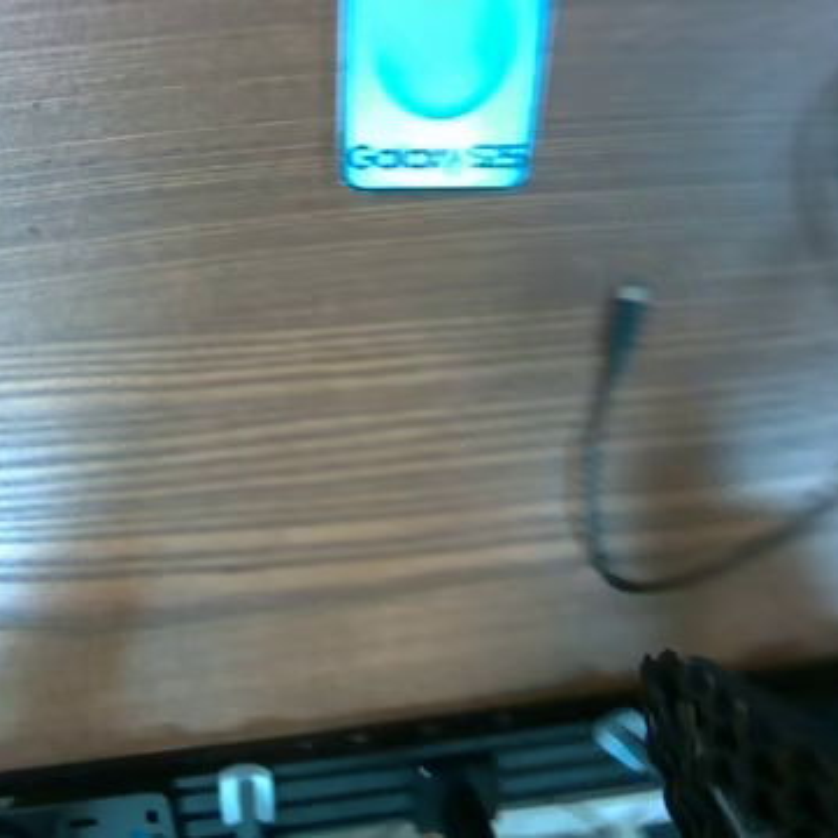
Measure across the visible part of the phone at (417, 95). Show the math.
Real span: about 7.2 cm
Edge pixels: (341, 95), (541, 95)
Span in pixels = 541 - 341 = 200 px
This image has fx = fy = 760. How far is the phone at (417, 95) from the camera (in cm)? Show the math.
Distance from the camera = focal length * real span / span in pixels = 760 * 7.2 / 200 = 27.4 cm
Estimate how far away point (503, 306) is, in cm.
30.8
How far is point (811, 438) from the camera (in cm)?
35.2
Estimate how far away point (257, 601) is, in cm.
36.0
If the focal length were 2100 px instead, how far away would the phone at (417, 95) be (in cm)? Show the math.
Distance from the camera = focal length * real span / span in pixels = 2100 * 7.2 / 200 = 75.6 cm
